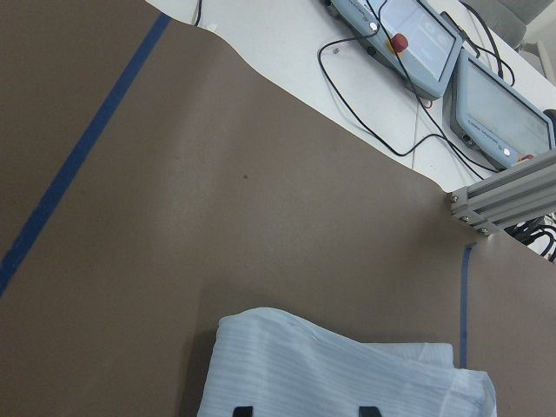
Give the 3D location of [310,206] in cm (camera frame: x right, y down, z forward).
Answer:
(3.0, -0.4, 37.7)

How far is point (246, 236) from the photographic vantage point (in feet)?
1.087

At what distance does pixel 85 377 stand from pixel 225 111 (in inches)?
9.27

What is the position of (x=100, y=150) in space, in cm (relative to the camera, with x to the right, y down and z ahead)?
(-13.0, -4.4, 29.4)

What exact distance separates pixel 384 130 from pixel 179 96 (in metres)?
0.396

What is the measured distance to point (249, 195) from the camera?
34.7 cm

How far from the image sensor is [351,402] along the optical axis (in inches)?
12.90

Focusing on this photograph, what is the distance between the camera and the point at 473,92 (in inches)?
30.69

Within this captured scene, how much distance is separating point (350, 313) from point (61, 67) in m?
0.306

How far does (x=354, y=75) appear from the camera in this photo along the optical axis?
2.148ft

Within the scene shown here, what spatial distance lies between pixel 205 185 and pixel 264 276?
8.8 centimetres

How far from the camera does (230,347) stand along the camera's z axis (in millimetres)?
288

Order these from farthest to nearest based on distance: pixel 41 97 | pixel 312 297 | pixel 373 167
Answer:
pixel 373 167
pixel 312 297
pixel 41 97

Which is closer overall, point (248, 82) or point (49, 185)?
point (49, 185)

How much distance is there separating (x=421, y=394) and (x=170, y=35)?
396mm

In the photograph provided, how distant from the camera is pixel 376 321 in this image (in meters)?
0.369

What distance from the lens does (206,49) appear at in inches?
14.80

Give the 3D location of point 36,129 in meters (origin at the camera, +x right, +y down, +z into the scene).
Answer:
(-0.166, -0.056, 0.277)

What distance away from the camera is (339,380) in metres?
0.329

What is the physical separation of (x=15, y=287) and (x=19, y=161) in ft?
0.273

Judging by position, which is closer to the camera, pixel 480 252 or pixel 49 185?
pixel 49 185

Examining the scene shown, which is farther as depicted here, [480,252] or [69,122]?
[480,252]

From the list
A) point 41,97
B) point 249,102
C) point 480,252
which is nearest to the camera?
point 41,97
